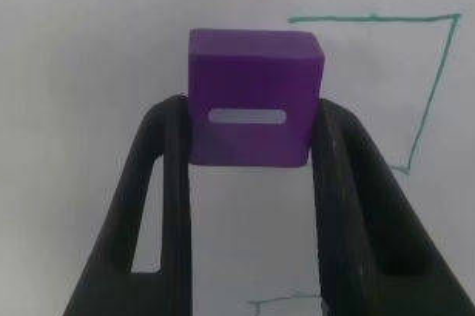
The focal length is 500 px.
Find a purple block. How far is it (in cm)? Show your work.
Position in the image: (255, 68)
Endpoints: (256, 31), (256, 165)
Span in pixels = 165 - 31 = 134 px
Real span: about 3.2 cm
Depth = focal length * real span / span in pixels = 500 * 3.2 / 134 = 11.9 cm
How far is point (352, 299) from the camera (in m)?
0.079
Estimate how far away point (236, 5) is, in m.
0.140
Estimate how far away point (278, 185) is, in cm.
17.0
